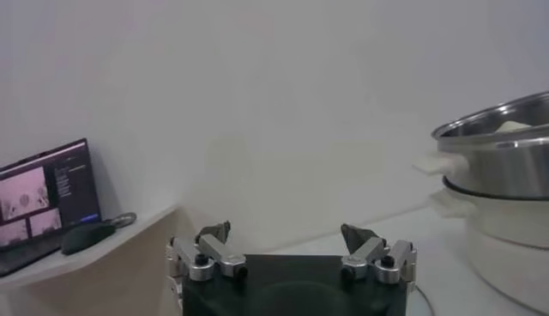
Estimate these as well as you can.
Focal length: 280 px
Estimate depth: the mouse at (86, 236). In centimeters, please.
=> About 53.8 cm.
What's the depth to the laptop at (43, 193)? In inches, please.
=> About 32.0 in.
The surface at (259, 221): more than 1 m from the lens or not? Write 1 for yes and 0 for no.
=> 0
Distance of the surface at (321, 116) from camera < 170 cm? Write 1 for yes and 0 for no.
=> 1
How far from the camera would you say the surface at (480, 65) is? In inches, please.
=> About 25.4 in.
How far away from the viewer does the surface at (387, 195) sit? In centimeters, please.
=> About 70.7 cm.
